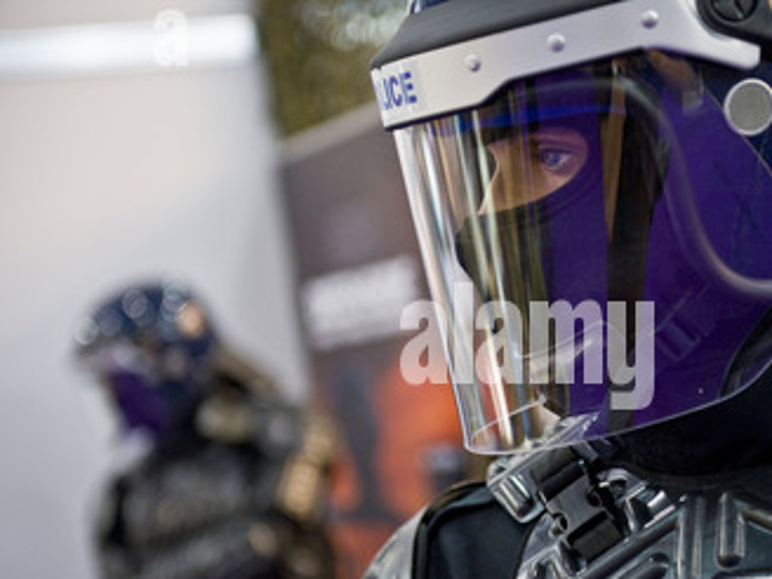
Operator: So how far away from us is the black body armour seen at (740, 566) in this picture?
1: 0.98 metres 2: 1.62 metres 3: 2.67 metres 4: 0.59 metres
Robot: 2: 1.62 metres
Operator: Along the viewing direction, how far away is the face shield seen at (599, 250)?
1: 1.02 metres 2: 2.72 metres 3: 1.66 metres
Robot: 3: 1.66 metres
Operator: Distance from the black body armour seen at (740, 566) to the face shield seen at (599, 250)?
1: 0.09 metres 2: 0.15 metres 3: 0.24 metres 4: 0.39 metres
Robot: 3: 0.24 metres
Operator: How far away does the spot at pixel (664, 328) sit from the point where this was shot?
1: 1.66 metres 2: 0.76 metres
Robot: 1: 1.66 metres
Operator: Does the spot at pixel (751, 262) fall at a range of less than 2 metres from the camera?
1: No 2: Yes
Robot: 2: Yes
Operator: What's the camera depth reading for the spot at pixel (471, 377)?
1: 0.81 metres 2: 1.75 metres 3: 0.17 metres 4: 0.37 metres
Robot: 2: 1.75 metres
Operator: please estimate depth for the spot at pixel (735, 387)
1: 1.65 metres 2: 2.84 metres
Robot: 1: 1.65 metres
